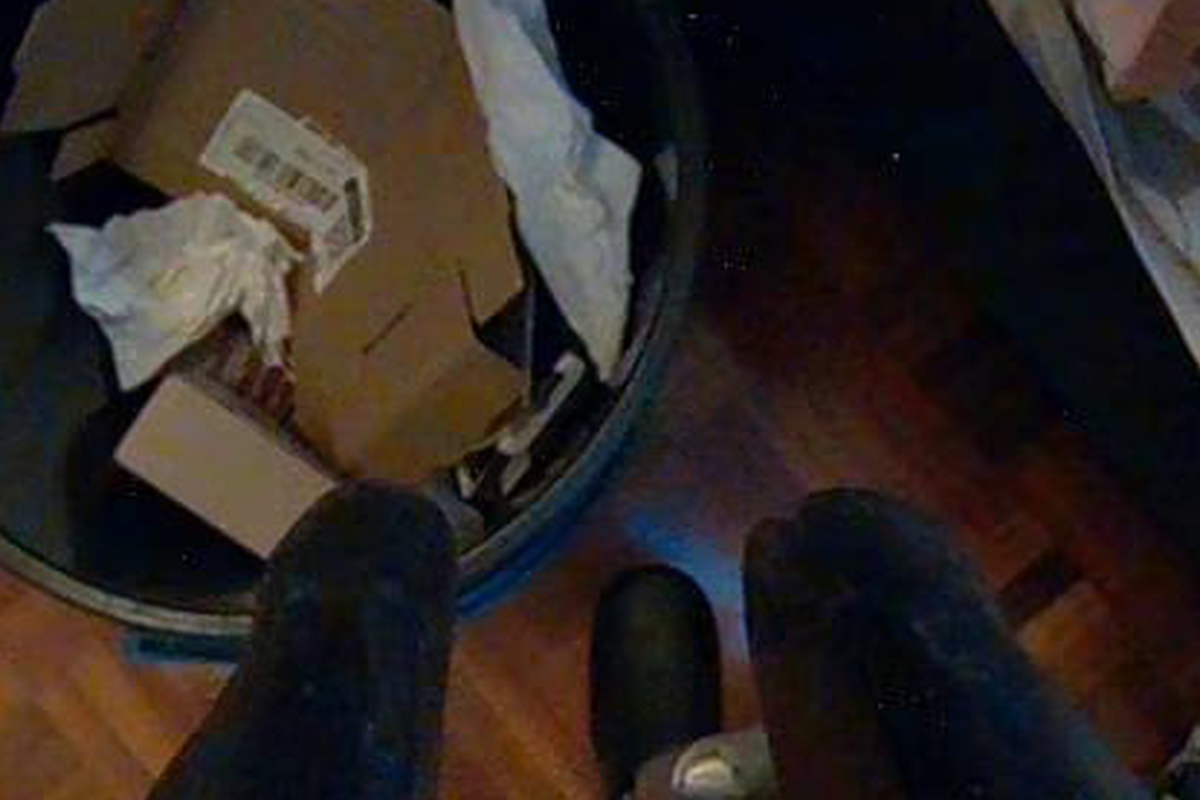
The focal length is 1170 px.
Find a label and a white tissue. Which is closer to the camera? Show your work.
Label: at (297, 172), depth ≈ 46.9 cm
White tissue: at (575, 186), depth ≈ 36.9 cm
Depths: 36.9 < 46.9
Closer to the camera: white tissue
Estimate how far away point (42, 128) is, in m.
0.427
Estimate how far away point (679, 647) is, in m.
0.573
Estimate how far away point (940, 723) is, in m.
0.067
